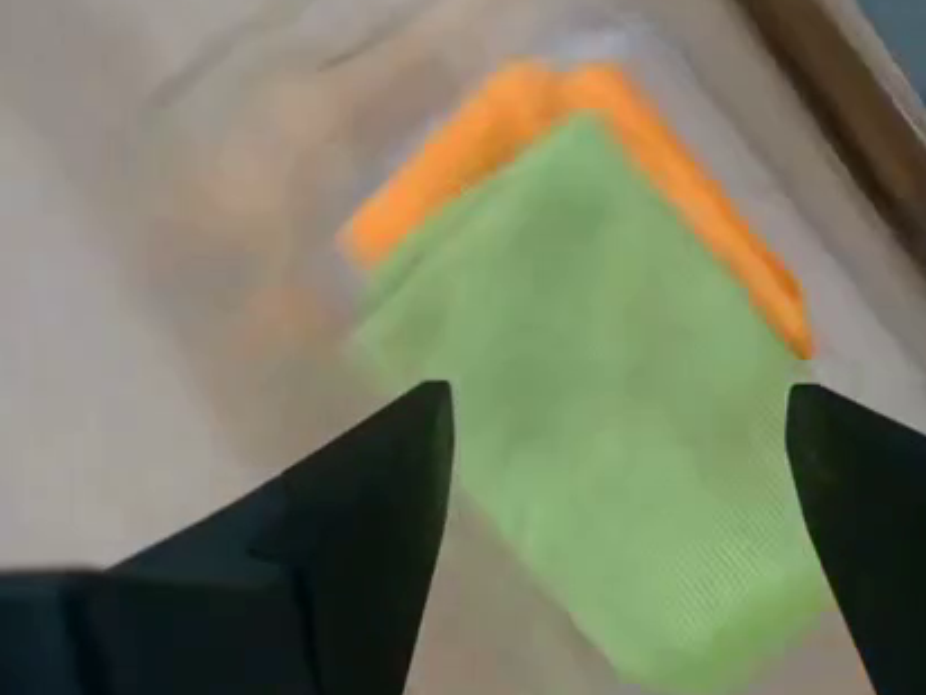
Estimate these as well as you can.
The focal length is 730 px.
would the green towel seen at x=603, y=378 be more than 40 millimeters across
Yes
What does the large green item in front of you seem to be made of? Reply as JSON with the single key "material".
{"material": "fabric"}
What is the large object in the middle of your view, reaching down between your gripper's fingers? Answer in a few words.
A folded cloth
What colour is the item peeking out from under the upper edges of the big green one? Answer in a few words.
Bright orange
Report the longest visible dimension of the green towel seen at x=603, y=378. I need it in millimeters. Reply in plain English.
Approximately 159 millimeters.
